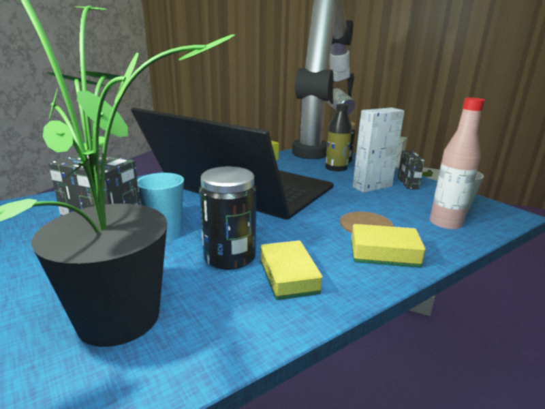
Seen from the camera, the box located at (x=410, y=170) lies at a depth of 872 mm.
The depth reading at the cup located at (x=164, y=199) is 605 mm.
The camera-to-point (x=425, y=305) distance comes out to 1817 mm.
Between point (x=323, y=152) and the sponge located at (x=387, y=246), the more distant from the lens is point (x=323, y=152).
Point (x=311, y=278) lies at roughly 509 mm from the camera.
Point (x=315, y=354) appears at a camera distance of 443 mm.
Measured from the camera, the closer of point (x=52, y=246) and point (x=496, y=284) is point (x=52, y=246).
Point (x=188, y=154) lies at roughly 747 mm from the camera.
